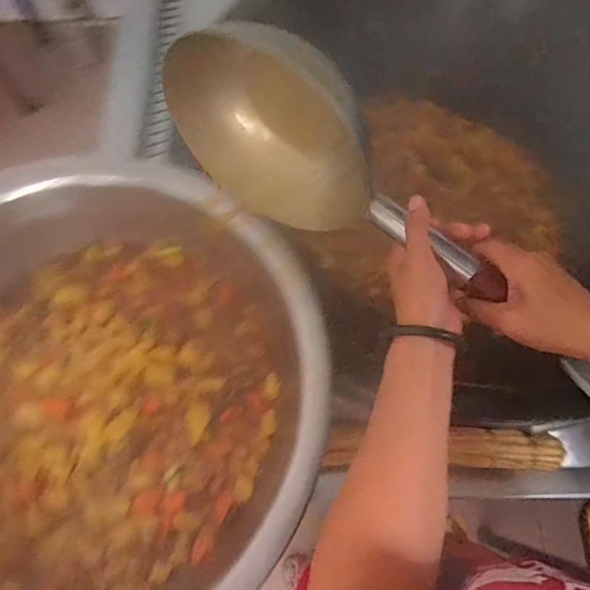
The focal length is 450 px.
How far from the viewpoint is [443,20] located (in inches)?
41.92

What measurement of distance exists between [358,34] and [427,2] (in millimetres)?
167

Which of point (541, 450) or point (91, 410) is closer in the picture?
point (91, 410)

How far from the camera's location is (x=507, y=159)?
3.630ft

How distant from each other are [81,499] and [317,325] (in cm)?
34.0

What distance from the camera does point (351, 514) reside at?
1.084 ft

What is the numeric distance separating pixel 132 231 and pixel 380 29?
2.600ft

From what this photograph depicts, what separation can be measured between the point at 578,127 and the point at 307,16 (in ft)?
2.210

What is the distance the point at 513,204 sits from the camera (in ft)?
3.679

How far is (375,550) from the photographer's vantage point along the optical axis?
315mm

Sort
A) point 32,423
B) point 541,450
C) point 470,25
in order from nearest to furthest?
point 32,423 < point 541,450 < point 470,25

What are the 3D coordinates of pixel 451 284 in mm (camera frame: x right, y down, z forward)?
(145, -10, 420)

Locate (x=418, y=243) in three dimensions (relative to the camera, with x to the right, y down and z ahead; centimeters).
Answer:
(10.5, -4.4, 38.7)

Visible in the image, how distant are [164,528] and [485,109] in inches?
44.23

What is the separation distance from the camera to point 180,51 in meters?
0.428

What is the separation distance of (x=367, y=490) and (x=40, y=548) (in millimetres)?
413

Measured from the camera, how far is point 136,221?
2.439ft

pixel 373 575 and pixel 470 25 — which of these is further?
pixel 470 25

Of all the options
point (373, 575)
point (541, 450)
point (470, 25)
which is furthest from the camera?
point (470, 25)

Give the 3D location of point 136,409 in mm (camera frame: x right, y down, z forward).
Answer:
(-196, 142, 563)

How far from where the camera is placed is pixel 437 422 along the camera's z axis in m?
0.364

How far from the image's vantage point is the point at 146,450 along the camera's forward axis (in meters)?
0.550

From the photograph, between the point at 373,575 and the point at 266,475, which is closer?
the point at 373,575
